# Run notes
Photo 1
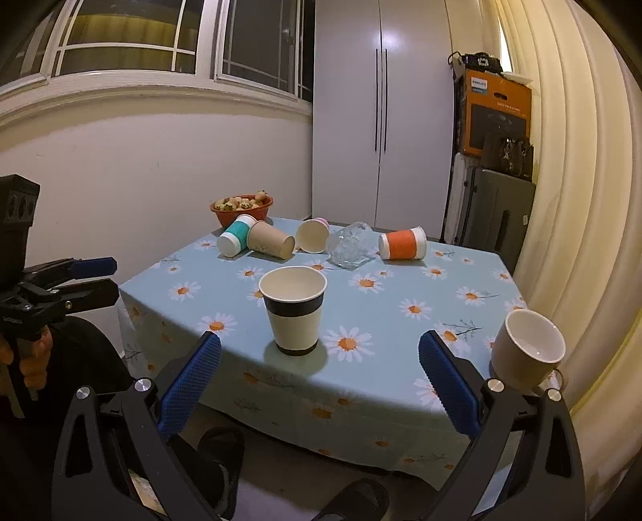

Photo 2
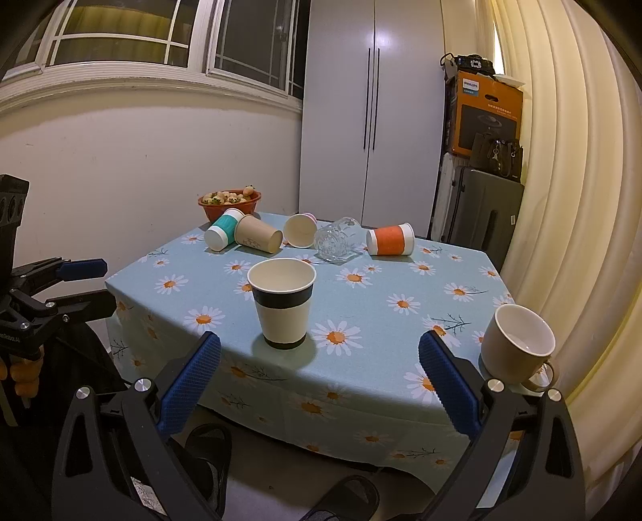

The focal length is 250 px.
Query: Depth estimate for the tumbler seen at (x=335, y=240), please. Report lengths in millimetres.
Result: Roughly 475 mm.
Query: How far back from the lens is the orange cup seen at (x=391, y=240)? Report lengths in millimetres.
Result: It's 492 mm away.
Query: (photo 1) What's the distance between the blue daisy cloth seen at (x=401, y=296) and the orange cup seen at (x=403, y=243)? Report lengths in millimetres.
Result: Straight line: 136 mm.
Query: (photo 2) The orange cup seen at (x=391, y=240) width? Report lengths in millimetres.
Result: 64 mm wide.
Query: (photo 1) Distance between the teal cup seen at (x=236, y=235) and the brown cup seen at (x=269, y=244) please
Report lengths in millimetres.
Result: Around 80 mm.
